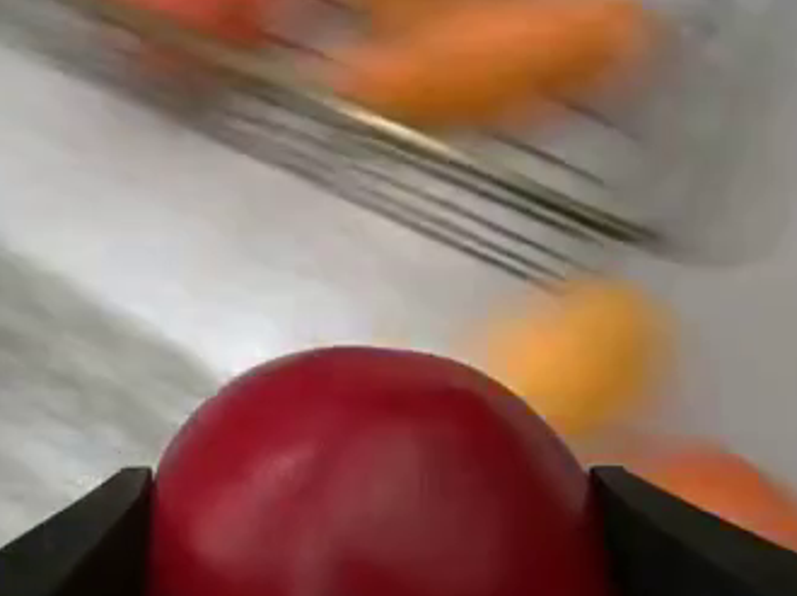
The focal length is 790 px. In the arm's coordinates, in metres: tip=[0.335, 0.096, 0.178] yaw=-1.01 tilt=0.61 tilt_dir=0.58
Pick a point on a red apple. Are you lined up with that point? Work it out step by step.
Red apple: pixel (373, 573)
Going straight down, the gripper lands at: (374, 510)
Error right in the image ≈ -0.002 m
Error up in the image ≈ -0.009 m
Image right, in the arm's axes = (cos(yaw), sin(yaw)) = (cos(-1.01), sin(-1.01)) = (0.532, -0.847)
Image up, in the arm's axes = (-sin(yaw), cos(yaw)) = (0.847, 0.532)
Move = error right × image right + error up × image up = -0.002 × (0.532, -0.847) + (-0.009) × (0.847, 0.532) = (-0.009, -0.003) m
Goal = tip + move = (0.335, 0.096) + (-0.009, -0.003) = (0.326, 0.093) m
Length of the move = √((-0.009)² + (-0.003)²) = 0.009 m
Lined up (within 0.02 m)? 0.009 < 0.02, so yes
